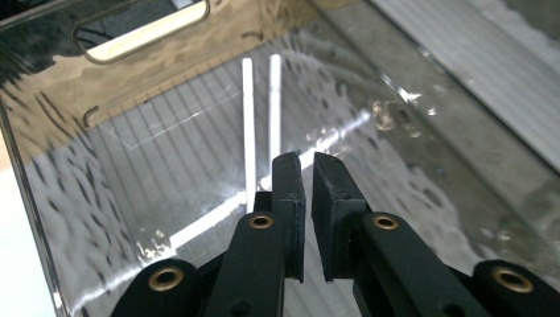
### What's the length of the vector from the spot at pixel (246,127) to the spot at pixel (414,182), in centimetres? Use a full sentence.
Going straight from the spot at pixel (246,127) to the spot at pixel (414,182) covers 11.9 centimetres.

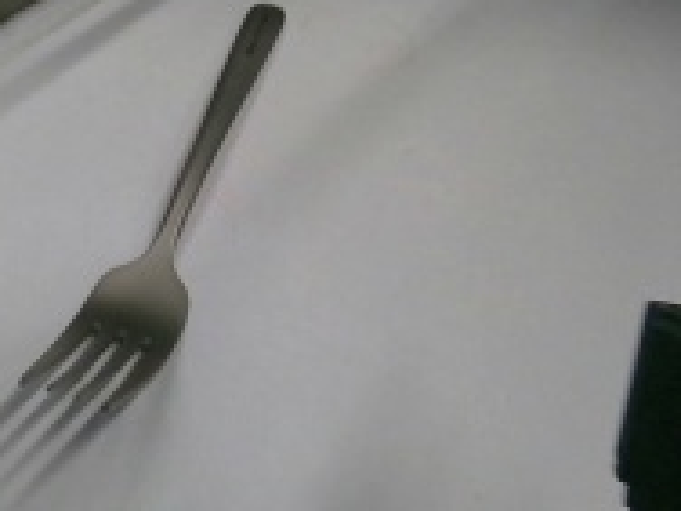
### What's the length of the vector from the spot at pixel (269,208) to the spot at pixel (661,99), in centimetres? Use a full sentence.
Going straight from the spot at pixel (269,208) to the spot at pixel (661,99) covers 15.6 centimetres.

